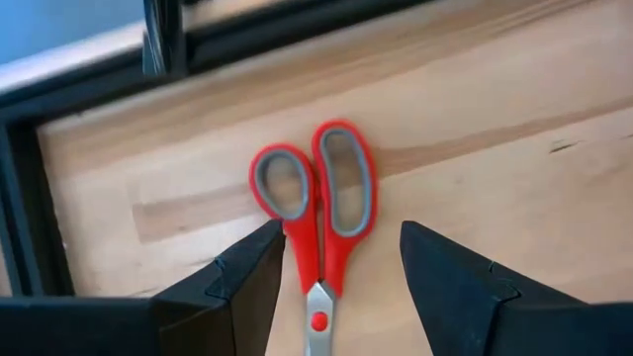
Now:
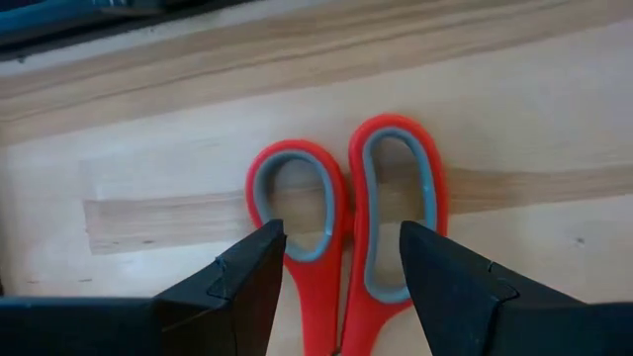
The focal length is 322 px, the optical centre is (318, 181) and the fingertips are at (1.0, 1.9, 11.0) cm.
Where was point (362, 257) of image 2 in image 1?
[329, 211]
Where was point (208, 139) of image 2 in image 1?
[218, 152]
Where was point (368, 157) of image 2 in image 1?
[323, 149]
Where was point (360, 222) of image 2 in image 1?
[324, 189]
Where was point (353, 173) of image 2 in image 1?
[316, 158]
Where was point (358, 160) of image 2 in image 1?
[318, 149]
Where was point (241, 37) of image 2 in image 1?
[234, 84]
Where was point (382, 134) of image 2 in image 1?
[329, 133]
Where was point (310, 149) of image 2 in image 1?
[287, 147]
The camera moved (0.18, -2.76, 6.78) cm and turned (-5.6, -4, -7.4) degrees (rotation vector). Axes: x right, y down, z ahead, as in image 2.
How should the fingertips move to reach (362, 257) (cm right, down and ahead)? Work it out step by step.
Match in image 1: (329, 211)
Lens distortion: small
With the camera's turn undone = (329, 211) rotated by (5.6, 4, 7.4) degrees = (350, 182)
Disparity in y = 182 - 257 = -75 px
Pixels from centre = 182 - 181 = 1 px
Depth = (focal length * move down - pixels from centre * move ahead) / disparity = (322 * (-2.76) - 1 * 6.78) / (-75) = (-888.72 - 6.78) / (-75) = -895.5 / (-75) = 11.9 cm
Right of the camera = (x - centre x) * depth / focal length = (362 - 318) * 11.9 / 322 = 1.6 cm
Down from the camera = (y - centre y) * depth / focal length = (257 - 181) * 11.9 / 322 = 2.8 cm
Offset = (right, down, depth) - fingertips = (1.6, 2.8, 11.9) - (1.0, 1.9, 11.0) = (0.6, 0.9, 0.9) cm
Between the fingers? maybe
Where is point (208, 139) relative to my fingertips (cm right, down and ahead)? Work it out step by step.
Match in image 1: (218, 152)
Lens distortion: small
With the camera's turn undone = (218, 152) rotated by (5.6, 4, 7.4) degrees = (247, 110)
Disparity in x = 247 - 208 = 39 px
Pixels from centre = 247 - 318 = -71 px
Depth = (focal length * move right - pixels from centre * move ahead) / disparity = (322 * 0.18 - (-71) * 6.78) / 39 = (57.96 - (-481.38)) / 39 = 539.34 / 39 = 13.8 cm
Right of the camera = (x - centre x) * depth / focal length = (208 - 318) * 13.8 / 322 = -4.7 cm
Down from the camera = (y - centre y) * depth / focal length = (139 - 181) * 13.8 / 322 = -1.8 cm
Offset = (right, down, depth) - fingertips = (-4.7, -1.8, 13.8) - (1.0, 1.9, 11.0) = (-5.7, -3.7, 2.8) cm
Between the fingers? no
